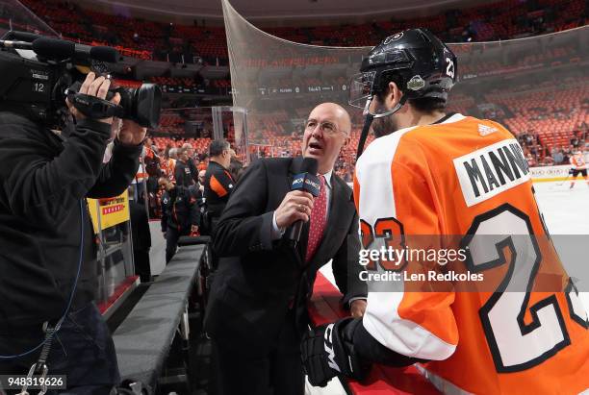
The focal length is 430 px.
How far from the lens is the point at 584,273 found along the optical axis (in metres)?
3.42

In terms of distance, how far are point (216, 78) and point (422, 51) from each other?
2303 cm

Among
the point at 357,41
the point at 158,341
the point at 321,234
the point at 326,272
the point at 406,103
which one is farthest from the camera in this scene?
the point at 357,41

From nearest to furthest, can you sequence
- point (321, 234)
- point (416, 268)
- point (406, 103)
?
point (416, 268) < point (406, 103) < point (321, 234)

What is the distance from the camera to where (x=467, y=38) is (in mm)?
21234

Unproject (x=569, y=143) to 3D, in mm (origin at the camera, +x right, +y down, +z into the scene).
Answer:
(6761, -1326, 10688)

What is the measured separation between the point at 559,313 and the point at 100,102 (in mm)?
1029

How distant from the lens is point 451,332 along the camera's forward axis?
2.33ft

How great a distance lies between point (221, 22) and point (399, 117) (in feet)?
81.6

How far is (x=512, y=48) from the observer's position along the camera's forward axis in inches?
416

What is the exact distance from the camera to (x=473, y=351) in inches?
29.3

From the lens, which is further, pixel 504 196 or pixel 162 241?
pixel 162 241

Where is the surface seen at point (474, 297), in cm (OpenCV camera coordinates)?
(31, 17, 75)

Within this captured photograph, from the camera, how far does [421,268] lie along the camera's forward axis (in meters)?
0.72

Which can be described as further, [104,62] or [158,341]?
[158,341]

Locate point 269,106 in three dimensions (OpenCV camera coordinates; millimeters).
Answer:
(-375, -1399, 6645)

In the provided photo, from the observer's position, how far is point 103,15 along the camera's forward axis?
819 inches

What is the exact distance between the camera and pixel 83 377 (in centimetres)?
100

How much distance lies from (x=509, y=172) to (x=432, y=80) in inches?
10.6

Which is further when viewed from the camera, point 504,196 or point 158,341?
point 158,341

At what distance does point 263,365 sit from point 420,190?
879 mm

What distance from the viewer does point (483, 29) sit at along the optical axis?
72.4ft

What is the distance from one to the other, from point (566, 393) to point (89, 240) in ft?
3.46
